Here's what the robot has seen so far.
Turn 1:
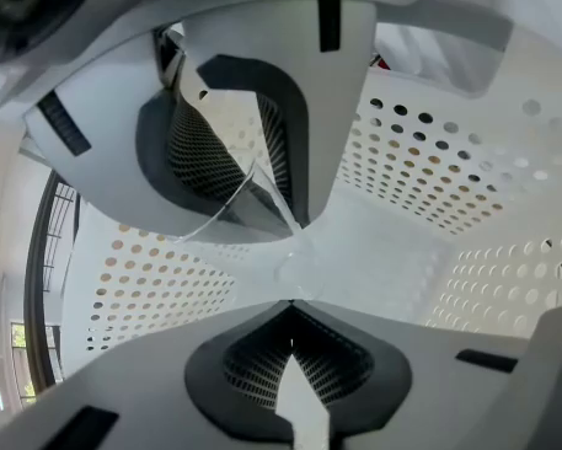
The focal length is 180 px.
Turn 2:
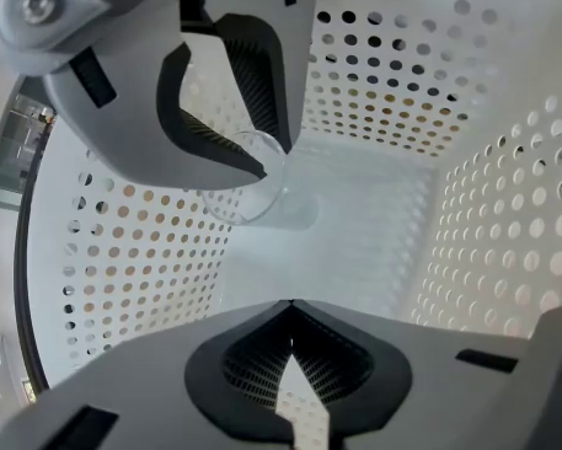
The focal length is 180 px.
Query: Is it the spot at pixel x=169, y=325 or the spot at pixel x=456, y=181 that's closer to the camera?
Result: the spot at pixel x=456, y=181
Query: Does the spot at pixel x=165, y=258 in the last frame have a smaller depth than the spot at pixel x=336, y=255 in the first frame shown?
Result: yes
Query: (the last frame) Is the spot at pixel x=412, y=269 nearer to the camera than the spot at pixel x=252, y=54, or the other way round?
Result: the spot at pixel x=252, y=54
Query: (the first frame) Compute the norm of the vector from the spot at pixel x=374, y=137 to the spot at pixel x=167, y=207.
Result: 6.2 inches
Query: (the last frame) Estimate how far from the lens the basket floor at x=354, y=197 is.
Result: 8.3 inches
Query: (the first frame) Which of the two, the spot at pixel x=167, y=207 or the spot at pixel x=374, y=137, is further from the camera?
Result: the spot at pixel x=374, y=137
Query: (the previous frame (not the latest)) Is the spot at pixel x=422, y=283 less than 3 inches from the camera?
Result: no
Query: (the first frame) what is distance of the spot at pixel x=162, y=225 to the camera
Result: 3.9 inches
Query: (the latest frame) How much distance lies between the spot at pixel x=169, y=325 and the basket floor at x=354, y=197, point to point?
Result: 10.5 inches
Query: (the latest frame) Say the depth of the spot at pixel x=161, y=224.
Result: 5.9 inches
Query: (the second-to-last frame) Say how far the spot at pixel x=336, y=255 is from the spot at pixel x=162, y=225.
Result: 7.9 inches
